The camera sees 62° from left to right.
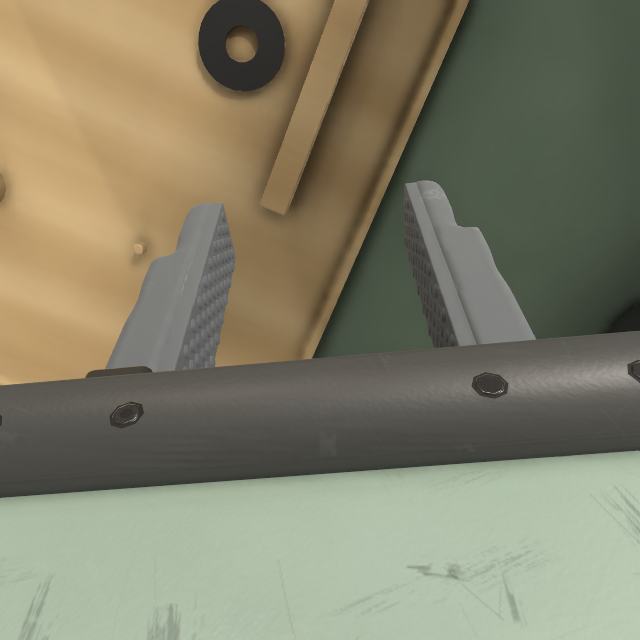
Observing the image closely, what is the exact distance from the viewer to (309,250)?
0.860 feet

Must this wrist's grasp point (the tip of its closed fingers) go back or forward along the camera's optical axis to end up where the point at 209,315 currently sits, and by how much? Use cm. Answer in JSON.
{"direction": "back", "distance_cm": 3.4}

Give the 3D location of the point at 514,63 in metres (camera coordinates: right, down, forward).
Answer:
(0.088, -0.116, 0.239)

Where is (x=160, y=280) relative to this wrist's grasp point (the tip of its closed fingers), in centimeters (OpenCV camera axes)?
(-3.6, 2.1, -3.7)

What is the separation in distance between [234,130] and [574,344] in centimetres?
20.7

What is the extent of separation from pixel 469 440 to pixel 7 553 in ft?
0.179

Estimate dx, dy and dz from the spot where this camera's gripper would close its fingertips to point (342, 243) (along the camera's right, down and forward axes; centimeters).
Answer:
(1.2, -0.8, 9.9)

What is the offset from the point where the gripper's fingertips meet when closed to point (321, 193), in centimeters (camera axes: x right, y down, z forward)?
(0.2, -3.1, 9.2)

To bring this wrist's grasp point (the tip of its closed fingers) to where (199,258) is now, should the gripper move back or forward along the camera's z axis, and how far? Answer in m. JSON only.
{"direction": "back", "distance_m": 0.030}

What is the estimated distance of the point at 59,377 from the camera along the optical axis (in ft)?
0.941

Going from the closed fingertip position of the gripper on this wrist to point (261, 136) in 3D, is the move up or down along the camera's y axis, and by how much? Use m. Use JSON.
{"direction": "up", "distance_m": 0.056}

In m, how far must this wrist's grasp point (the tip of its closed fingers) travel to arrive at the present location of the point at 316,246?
0.100

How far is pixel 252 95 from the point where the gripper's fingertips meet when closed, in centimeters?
11.1

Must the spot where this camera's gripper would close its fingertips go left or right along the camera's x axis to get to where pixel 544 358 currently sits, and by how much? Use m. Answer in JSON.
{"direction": "right", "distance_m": 0.033}

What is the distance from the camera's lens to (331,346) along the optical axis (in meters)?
0.283

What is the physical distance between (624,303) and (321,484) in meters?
0.264

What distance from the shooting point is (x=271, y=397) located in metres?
0.074

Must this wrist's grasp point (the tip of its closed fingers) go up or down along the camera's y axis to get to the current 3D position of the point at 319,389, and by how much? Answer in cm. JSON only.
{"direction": "down", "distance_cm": 4.0}

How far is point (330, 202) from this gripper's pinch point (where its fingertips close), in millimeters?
97

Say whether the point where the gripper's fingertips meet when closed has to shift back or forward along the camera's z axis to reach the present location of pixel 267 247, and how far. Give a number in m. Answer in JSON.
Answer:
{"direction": "forward", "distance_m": 0.101}
